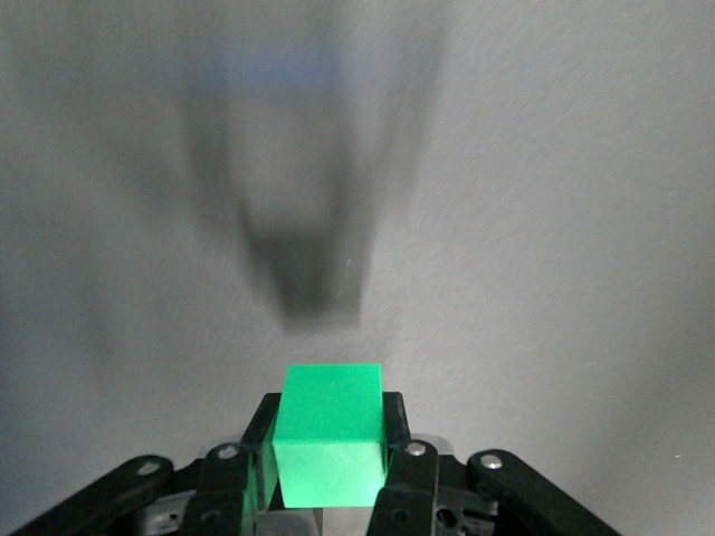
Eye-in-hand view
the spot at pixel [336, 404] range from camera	148 mm.
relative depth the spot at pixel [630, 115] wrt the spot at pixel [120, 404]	-57 mm.
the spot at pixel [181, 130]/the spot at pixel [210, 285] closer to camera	The spot at pixel [181, 130].
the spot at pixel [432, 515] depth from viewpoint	86 mm.
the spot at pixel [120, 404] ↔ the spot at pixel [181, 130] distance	145 mm.
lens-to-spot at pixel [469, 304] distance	200 mm.
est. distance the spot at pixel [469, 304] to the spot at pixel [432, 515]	125 mm.
